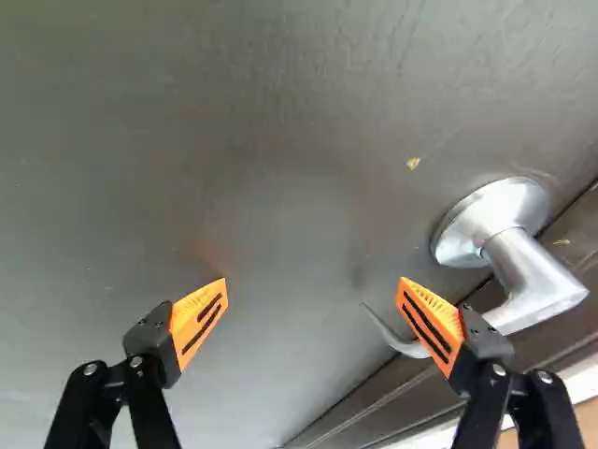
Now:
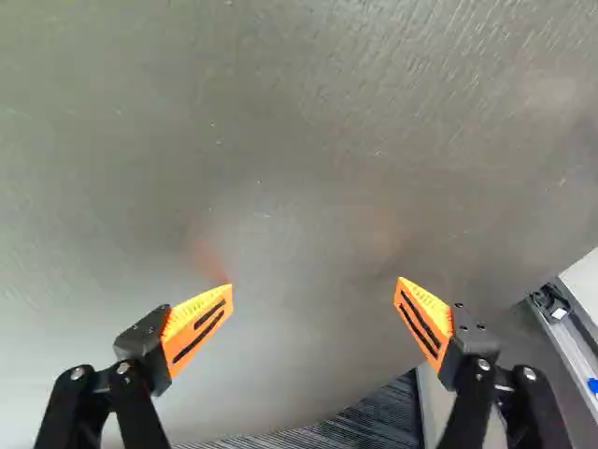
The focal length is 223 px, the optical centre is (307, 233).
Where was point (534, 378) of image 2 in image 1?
on the gripper
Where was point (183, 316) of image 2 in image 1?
moved
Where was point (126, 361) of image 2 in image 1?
on the gripper
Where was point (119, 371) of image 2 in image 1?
on the gripper
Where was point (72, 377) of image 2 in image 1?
on the gripper
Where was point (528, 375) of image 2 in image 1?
on the gripper
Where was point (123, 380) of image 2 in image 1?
on the gripper
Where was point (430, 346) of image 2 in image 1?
on the gripper
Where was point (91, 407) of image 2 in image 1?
on the gripper
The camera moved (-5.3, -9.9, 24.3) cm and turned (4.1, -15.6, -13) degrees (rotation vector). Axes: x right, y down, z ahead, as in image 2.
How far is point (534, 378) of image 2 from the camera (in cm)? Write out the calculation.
Same point in image 1: it moves with the camera, so can't triangulate
Depth: about 9.6 cm
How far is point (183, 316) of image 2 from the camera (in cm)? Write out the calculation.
Same point in image 1: it moved, so can't triangulate
Depth: about 13.1 cm
